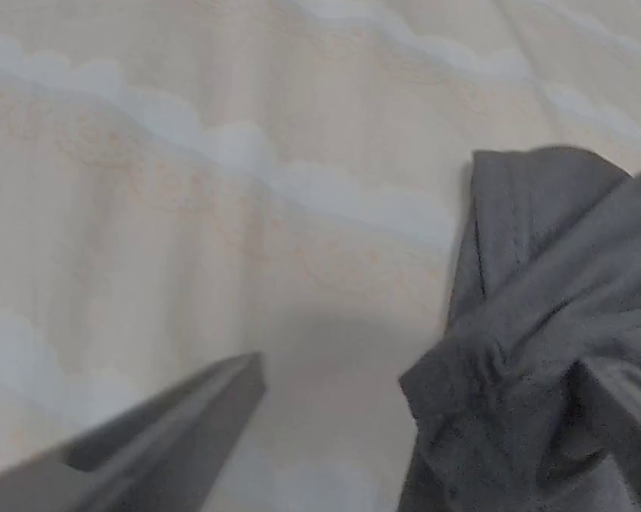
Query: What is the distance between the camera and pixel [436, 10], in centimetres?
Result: Approximately 14.5 cm.
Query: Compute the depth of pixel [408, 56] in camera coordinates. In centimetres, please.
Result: Close to 13.4 cm.
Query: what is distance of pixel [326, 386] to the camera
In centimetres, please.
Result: Roughly 9.6 cm from the viewpoint.
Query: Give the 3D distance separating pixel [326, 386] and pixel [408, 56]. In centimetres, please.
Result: 11.7 cm or so.
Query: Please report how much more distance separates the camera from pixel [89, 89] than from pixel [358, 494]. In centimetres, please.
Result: Roughly 3.2 cm.
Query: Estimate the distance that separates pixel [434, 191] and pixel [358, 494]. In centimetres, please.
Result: 8.4 cm
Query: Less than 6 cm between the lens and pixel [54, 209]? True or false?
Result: False
